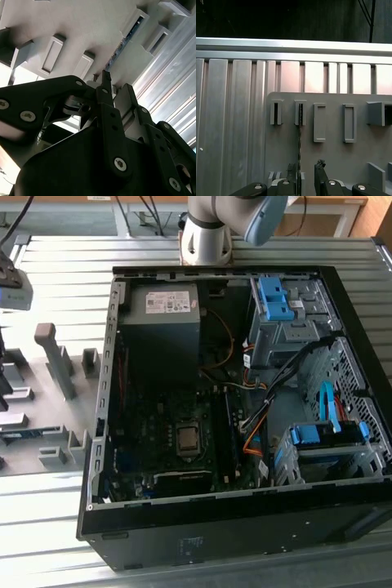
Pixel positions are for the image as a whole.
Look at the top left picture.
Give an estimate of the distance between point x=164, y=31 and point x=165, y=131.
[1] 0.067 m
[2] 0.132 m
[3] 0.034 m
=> [2]
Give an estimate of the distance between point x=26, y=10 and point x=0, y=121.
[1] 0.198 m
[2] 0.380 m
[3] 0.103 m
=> [1]
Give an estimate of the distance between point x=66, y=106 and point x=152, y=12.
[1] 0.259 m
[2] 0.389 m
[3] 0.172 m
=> [3]
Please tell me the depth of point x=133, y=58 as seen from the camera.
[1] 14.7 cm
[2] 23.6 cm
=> [2]
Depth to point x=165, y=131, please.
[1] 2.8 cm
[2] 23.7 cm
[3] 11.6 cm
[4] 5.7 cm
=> [3]
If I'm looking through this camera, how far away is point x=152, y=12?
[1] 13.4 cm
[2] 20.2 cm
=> [2]
